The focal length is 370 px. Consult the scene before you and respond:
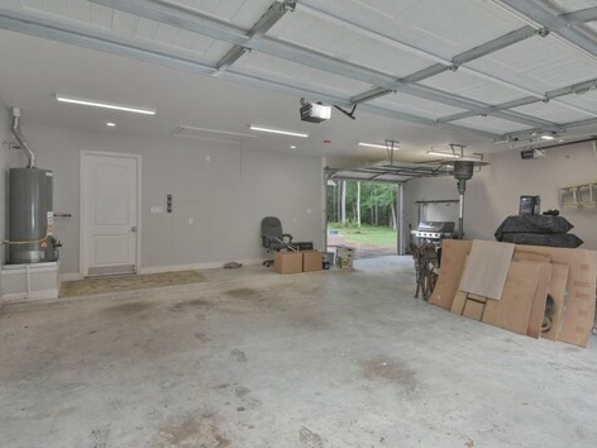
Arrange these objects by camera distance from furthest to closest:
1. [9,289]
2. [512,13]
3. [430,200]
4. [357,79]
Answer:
[430,200]
[9,289]
[357,79]
[512,13]

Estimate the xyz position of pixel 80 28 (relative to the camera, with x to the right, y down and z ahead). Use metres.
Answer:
(-1.46, -1.33, 2.60)

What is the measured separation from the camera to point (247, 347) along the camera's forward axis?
11.4 feet

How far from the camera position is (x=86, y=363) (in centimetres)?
320

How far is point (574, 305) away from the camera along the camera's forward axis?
3.59 meters

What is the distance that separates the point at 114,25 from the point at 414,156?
6.78 m

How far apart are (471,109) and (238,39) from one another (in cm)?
274

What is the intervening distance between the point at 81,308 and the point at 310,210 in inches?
208

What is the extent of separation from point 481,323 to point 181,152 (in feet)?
20.0

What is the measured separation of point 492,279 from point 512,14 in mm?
3092

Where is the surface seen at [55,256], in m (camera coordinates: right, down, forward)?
(-3.32, 0.44, 5.39)

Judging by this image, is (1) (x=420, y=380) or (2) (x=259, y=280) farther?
(2) (x=259, y=280)

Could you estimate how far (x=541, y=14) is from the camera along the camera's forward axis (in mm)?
2018

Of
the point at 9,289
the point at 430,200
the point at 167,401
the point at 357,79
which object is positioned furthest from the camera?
the point at 430,200

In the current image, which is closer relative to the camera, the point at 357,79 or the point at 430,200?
the point at 357,79

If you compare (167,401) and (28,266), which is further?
(28,266)

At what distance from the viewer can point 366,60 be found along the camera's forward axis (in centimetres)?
283

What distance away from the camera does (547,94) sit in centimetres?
343

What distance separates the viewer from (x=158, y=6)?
87.1 inches

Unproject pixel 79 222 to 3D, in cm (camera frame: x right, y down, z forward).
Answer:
(-372, -4, 666)

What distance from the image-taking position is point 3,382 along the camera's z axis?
114 inches

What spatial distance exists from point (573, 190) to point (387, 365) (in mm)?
5819

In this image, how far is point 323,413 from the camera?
2.34m
